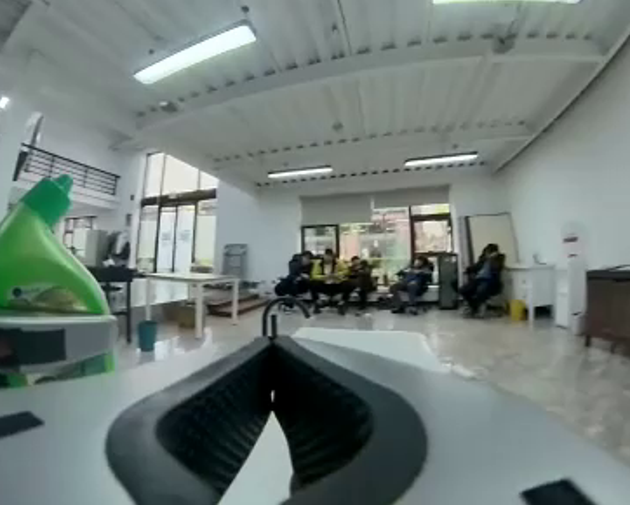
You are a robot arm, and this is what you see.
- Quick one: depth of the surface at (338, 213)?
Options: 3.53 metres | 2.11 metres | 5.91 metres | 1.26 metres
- 5.91 metres
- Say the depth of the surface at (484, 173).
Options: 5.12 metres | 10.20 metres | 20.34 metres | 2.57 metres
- 5.12 metres
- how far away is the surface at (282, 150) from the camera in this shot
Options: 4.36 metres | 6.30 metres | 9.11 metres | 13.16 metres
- 4.36 metres
